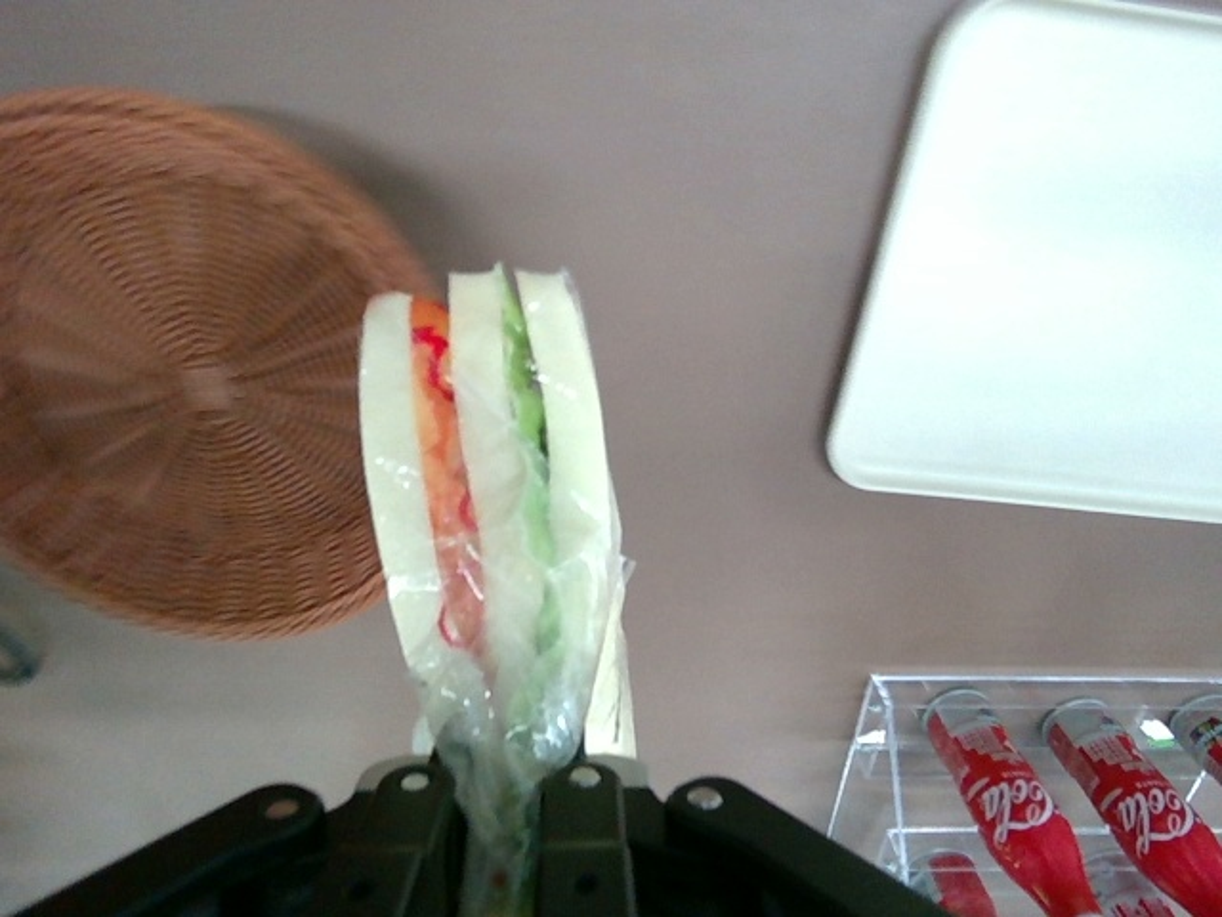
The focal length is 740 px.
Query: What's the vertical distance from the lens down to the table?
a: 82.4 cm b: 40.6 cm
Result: b
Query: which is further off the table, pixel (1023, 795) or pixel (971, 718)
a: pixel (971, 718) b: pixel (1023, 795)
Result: b
